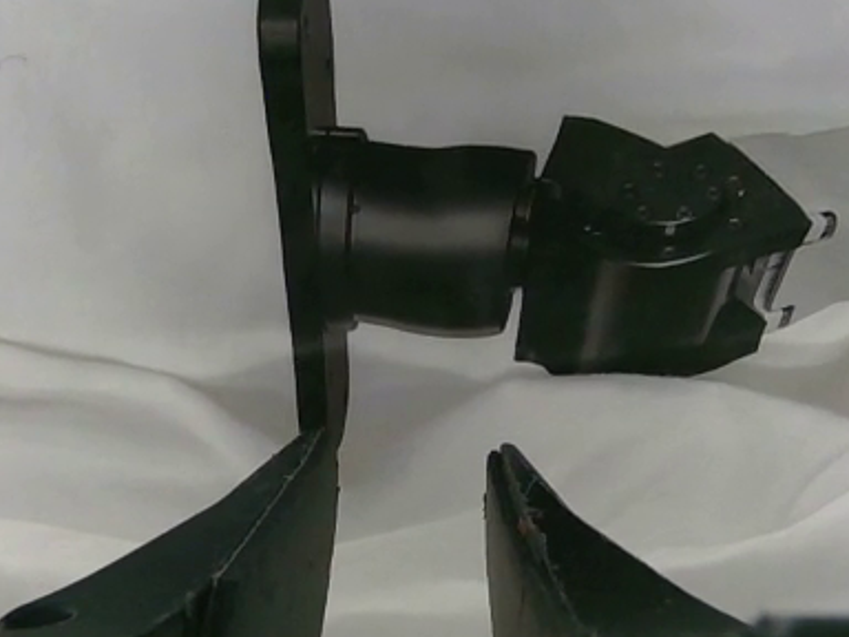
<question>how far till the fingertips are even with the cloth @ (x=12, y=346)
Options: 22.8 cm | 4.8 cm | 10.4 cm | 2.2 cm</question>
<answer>2.2 cm</answer>
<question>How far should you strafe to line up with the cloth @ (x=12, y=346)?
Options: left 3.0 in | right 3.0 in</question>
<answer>left 3.0 in</answer>
